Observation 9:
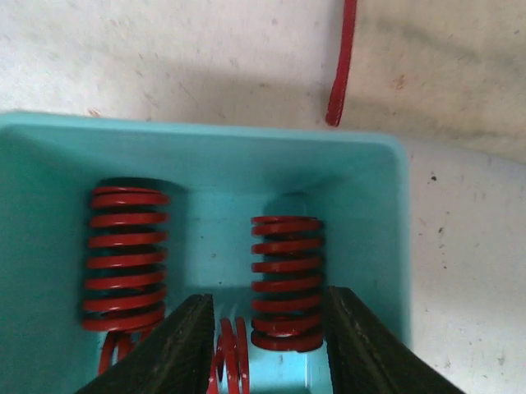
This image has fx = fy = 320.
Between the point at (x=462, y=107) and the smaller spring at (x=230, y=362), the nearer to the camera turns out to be the smaller spring at (x=230, y=362).
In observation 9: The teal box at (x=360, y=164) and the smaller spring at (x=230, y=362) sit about 0.082 m from each other.
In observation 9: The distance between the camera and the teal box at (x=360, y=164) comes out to 0.101 m.
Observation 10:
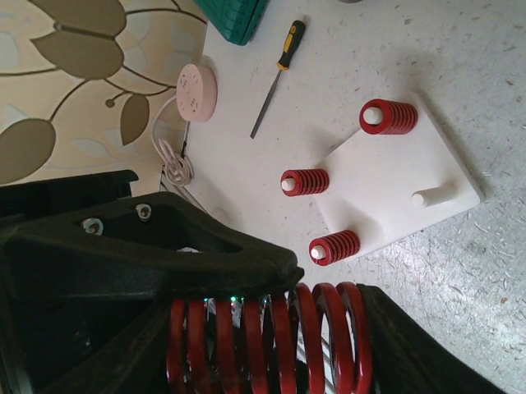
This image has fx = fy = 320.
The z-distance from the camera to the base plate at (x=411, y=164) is 0.309 m.
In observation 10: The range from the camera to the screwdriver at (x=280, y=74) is 0.429 m.
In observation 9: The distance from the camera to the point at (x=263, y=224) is 0.130 m.
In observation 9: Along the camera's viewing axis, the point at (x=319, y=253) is 0.132 m out.
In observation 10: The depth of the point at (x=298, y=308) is 0.089 m.
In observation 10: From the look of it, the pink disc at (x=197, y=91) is 0.547 m from the camera.
